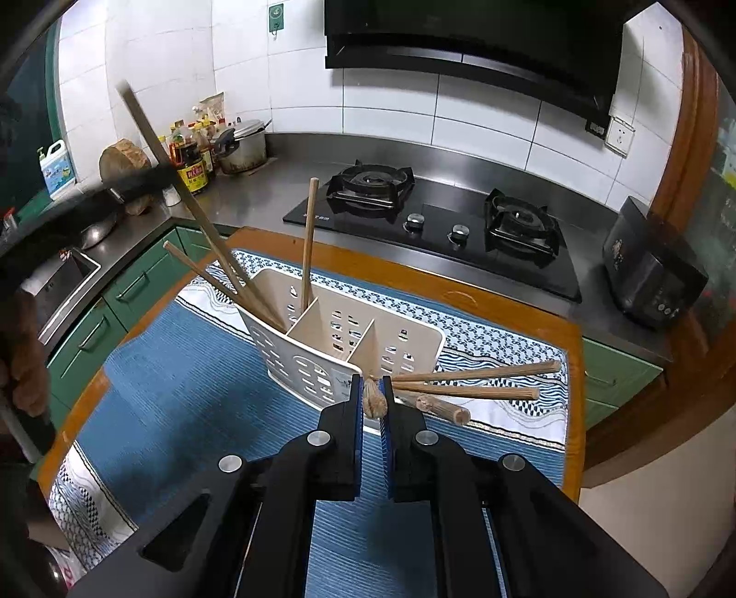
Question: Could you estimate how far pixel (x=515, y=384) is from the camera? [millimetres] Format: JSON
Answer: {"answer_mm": 346}

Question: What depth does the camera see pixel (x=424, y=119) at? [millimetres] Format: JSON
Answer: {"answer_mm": 759}

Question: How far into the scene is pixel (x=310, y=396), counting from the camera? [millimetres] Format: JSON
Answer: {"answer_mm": 312}

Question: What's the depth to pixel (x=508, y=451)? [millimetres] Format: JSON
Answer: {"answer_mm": 284}

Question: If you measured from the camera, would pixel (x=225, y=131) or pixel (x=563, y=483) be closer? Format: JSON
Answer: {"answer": "pixel (x=563, y=483)"}

